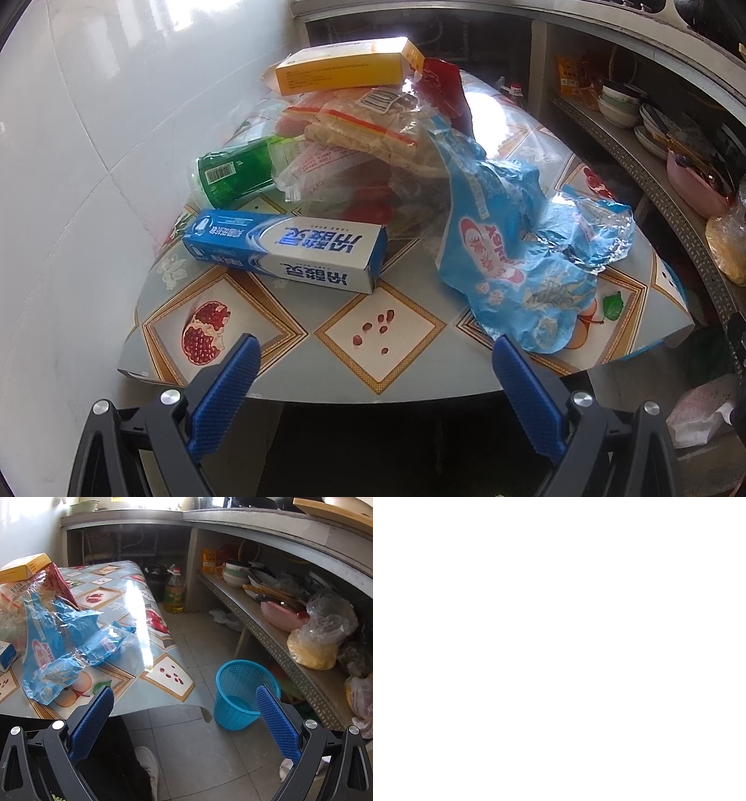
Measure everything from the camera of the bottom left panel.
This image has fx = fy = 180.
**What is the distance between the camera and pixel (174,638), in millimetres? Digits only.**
1081

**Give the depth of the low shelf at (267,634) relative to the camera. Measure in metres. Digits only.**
0.594

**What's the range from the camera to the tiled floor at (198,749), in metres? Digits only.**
0.592

